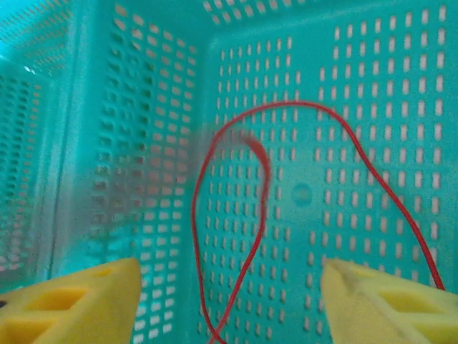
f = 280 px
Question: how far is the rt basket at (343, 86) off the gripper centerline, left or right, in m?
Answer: Right by 0.080 m

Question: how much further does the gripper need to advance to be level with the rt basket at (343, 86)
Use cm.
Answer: About 13.8 cm

